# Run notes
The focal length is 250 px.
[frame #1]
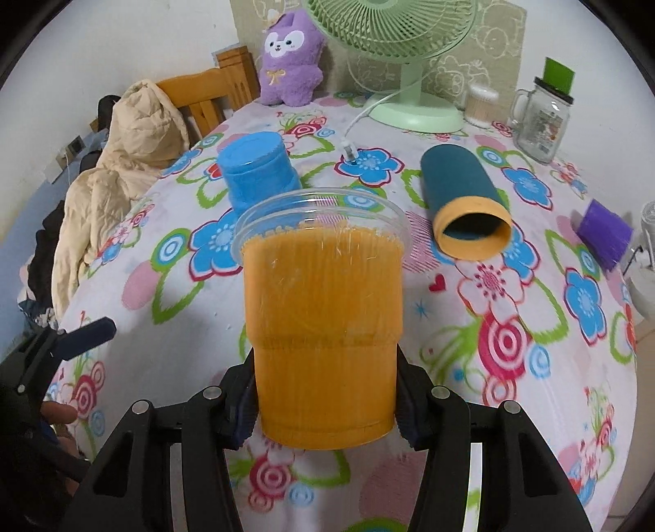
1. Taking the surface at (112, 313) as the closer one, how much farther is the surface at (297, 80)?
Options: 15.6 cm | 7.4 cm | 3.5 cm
15.6 cm
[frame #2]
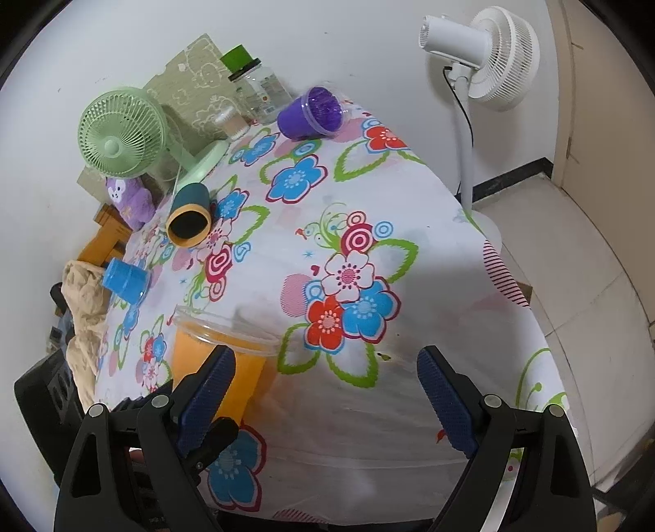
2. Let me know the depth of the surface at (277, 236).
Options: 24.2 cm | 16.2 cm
24.2 cm
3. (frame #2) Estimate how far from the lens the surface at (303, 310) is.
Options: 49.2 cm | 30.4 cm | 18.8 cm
18.8 cm
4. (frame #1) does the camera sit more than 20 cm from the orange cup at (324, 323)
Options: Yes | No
No
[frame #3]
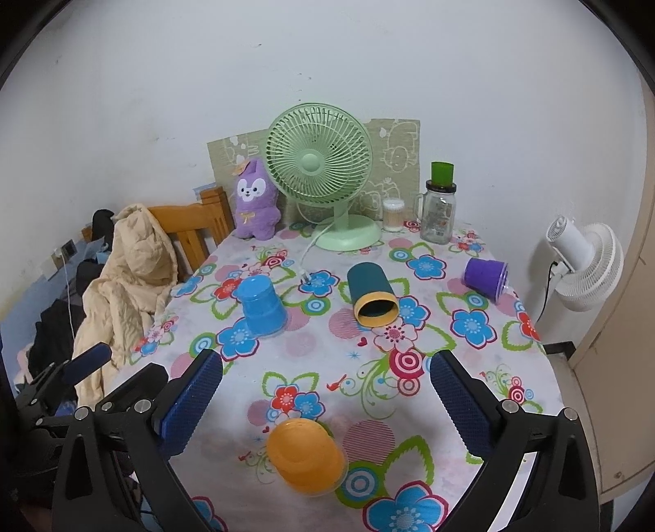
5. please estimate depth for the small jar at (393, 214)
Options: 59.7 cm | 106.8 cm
59.7 cm
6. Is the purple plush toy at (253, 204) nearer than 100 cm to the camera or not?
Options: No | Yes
Yes
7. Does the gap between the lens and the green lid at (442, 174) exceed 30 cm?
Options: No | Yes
Yes
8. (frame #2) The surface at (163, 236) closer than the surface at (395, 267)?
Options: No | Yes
No
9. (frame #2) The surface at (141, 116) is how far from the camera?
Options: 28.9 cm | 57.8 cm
28.9 cm
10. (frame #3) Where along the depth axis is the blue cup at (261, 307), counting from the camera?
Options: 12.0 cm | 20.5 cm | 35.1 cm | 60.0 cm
35.1 cm
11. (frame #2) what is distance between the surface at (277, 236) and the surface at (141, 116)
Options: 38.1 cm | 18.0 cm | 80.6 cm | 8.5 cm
38.1 cm
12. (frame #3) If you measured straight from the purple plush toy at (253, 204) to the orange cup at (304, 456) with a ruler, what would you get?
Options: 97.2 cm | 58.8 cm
58.8 cm
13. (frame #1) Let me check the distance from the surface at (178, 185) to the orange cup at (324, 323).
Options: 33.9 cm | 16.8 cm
33.9 cm
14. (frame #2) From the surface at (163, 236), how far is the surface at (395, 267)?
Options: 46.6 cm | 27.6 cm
46.6 cm
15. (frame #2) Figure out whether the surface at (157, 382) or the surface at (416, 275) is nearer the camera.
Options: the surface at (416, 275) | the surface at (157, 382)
the surface at (416, 275)
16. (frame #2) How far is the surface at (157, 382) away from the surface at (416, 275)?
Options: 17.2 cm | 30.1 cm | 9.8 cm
30.1 cm
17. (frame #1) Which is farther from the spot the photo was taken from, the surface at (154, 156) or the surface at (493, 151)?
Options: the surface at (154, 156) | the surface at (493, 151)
the surface at (154, 156)
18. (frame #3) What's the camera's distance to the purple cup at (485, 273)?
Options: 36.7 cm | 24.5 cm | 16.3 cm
36.7 cm
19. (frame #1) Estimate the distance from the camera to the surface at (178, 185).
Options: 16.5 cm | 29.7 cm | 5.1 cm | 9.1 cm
29.7 cm
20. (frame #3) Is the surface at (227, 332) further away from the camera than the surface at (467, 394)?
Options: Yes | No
Yes
